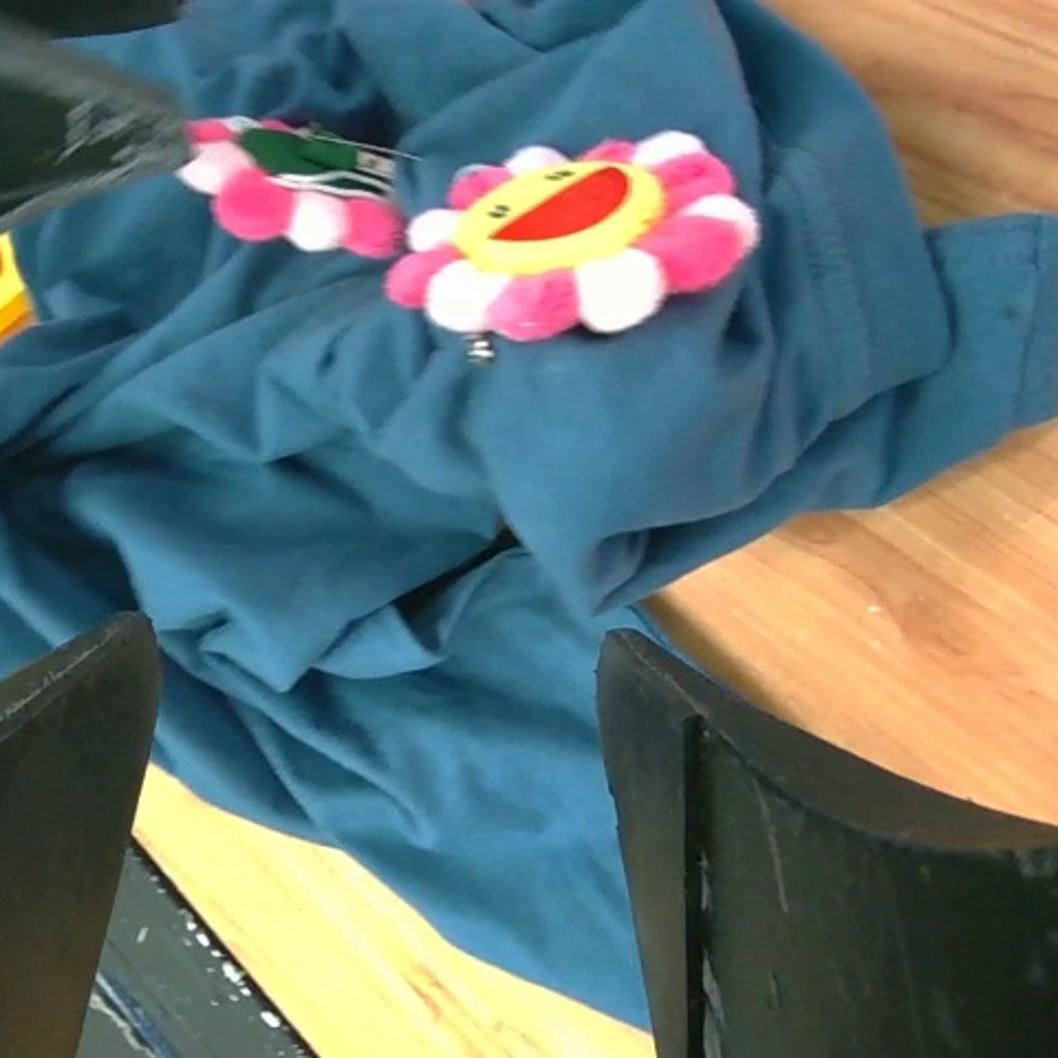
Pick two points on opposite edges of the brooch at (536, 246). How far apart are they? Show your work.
True size ≈ 6.8 cm
Opposite edges: (388, 276), (747, 205)
Size in pixels = √((747 - 388)² + (276 - 205)²) = 366 px
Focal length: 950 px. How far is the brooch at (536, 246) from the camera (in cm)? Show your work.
Distance from the camera = focal length · true size / size in pixels = 950 · 6.8 / 366 = 17.7 cm
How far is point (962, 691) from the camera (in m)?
0.227
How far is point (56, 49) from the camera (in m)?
0.155
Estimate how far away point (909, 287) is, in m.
0.186
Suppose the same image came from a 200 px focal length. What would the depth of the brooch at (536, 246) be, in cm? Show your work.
Distance from the camera = focal length · true size / size in pixels = 200 · 6.8 / 366 = 3.7 cm
